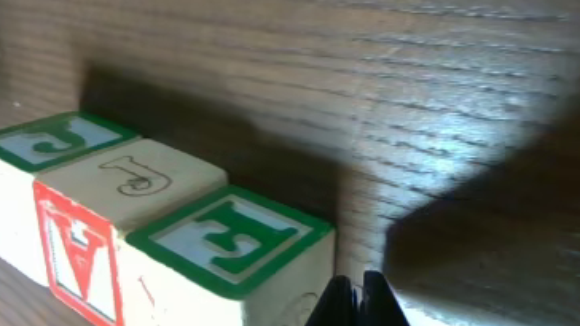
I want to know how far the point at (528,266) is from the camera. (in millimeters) 82 millimetres
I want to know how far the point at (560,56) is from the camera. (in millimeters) 69 millimetres
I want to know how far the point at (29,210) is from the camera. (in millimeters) 121 millimetres
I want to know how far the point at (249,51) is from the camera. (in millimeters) 105 millimetres
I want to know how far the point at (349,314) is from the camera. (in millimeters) 79 millimetres
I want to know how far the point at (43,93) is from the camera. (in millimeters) 162 millimetres
